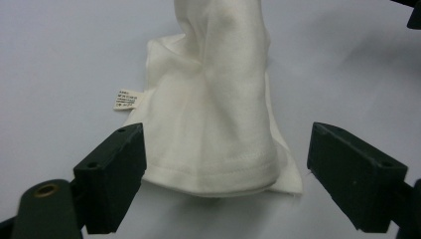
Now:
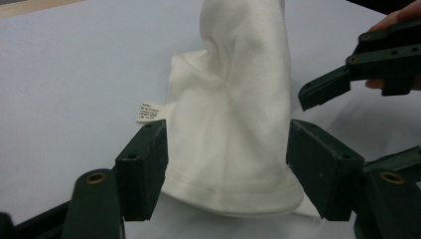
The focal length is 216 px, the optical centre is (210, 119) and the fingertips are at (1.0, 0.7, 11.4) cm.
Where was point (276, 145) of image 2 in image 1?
[249, 123]
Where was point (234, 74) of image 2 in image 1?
[208, 54]
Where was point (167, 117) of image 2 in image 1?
[145, 103]
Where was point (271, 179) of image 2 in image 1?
[246, 157]
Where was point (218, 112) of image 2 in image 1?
[196, 95]
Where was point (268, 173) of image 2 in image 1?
[242, 151]
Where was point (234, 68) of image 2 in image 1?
[208, 47]
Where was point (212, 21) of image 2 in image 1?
[186, 2]
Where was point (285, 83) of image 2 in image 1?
[258, 59]
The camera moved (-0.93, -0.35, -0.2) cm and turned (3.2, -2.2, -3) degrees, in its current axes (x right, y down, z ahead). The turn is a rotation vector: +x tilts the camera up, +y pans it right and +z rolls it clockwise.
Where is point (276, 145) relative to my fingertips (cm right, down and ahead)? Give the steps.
In image 1: (249, 123)
Lens distortion: small
With the camera's turn undone = (249, 123) rotated by (-3.2, 2.2, 3) degrees = (257, 137)
Disparity in x = 257 − 276 = -19 px
Pixels from centre = 257 − 210 = 47 px
Depth = (focal length × move right − pixels from centre × move ahead) ÷ disparity = (216 × (-0.93) − 47 × (-0.2)) ÷ (-19) = (-200.88 − (-9.4)) ÷ (-19) = -191.48 ÷ (-19) = 10.1 cm
Right of the camera = (x − centre x) × depth ÷ focal length = (276 − 210) × 10.1 ÷ 216 = 3.1 cm
Down from the camera = (y − centre y) × depth ÷ focal length = (145 − 119) × 10.1 ÷ 216 = 1.2 cm
Offset = (right, down, depth) − fingertips = (3.1, 1.2, 10.1) − (1.0, 0.7, 11.4) = (2.1, 0.5, -1.3) cm
Would the fingertips close on that exact spot? maybe
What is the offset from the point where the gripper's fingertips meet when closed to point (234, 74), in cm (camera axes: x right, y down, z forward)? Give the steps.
In image 1: (208, 54)
Lens distortion: small
With the camera's turn undone = (208, 54) rotated by (-3.2, 2.2, 3) degrees = (219, 67)
Disparity in x = 219 − 234 = -15 px
Pixels from centre = 219 − 210 = 9 px
Depth = (focal length × move right − pixels from centre × move ahead) ÷ disparity = (216 × (-0.93) − 9 × (-0.2)) ÷ (-15) = (-200.88 − (-1.8)) ÷ (-15) = -199.08 ÷ (-15) = 13.3 cm
Right of the camera = (x − centre x) × depth ÷ focal length = (234 − 210) × 13.3 ÷ 216 = 1.5 cm
Down from the camera = (y − centre y) × depth ÷ focal length = (74 − 119) × 13.3 ÷ 216 = -2.8 cm
Offset = (right, down, depth) − fingertips = (1.5, -2.8, 13.3) − (1.0, 0.7, 11.4) = (0.5, -3.5, 1.9) cm
Would the fingertips close on that exact spot? no
